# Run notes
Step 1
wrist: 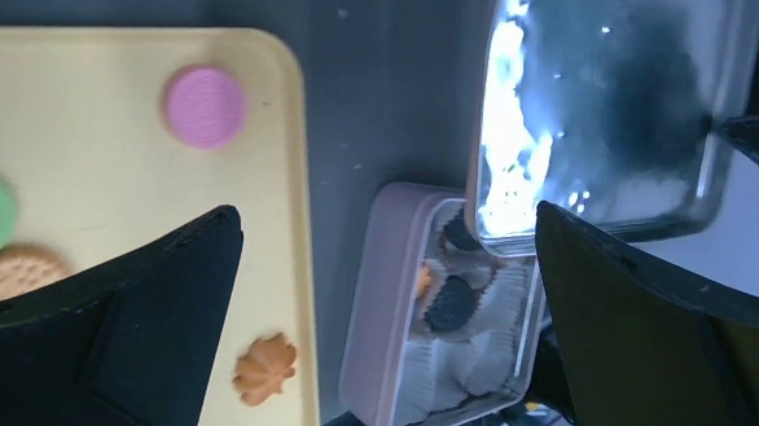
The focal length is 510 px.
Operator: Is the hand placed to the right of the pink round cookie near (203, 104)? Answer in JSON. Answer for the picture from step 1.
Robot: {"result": true}
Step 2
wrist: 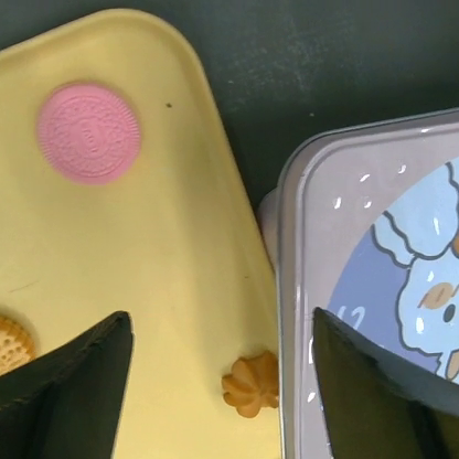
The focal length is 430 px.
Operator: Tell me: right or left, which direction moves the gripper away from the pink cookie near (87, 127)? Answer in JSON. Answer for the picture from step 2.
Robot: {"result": "right"}
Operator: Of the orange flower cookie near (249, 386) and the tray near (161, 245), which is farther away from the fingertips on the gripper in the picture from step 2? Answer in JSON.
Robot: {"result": "orange flower cookie"}
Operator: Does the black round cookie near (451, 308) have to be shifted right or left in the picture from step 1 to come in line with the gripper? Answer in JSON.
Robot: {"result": "left"}
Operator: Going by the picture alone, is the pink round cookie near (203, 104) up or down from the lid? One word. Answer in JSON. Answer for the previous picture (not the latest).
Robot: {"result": "down"}
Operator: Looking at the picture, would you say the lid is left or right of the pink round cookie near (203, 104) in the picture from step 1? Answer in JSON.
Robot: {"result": "right"}
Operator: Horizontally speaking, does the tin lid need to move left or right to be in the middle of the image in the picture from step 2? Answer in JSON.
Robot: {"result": "left"}
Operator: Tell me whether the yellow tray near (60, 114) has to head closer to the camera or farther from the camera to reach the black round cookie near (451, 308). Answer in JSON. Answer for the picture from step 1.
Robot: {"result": "farther"}
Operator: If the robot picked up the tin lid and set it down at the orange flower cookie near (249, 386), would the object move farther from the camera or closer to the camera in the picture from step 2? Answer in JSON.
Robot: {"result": "farther"}
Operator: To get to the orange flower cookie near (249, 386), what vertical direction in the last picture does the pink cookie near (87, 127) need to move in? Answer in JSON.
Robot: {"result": "down"}
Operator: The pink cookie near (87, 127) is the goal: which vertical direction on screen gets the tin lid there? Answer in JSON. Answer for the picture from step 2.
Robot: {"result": "up"}
